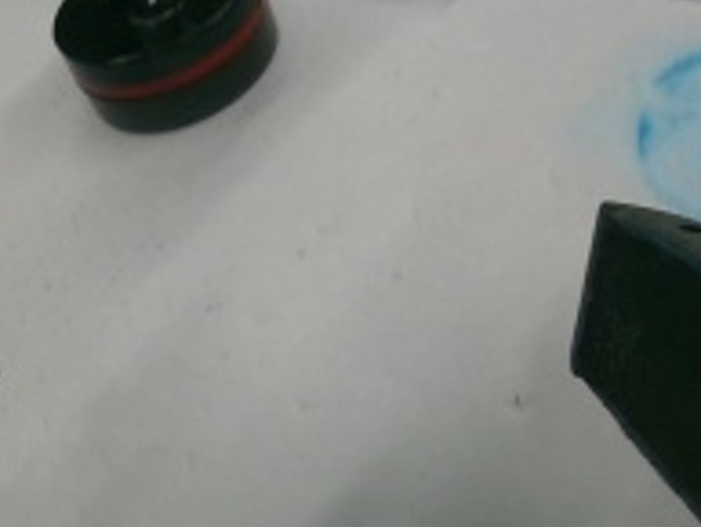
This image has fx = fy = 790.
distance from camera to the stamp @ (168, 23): 17.8 centimetres
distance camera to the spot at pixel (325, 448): 13.3 centimetres
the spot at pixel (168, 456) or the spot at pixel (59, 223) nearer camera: The spot at pixel (168, 456)
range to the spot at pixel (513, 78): 17.4 centimetres
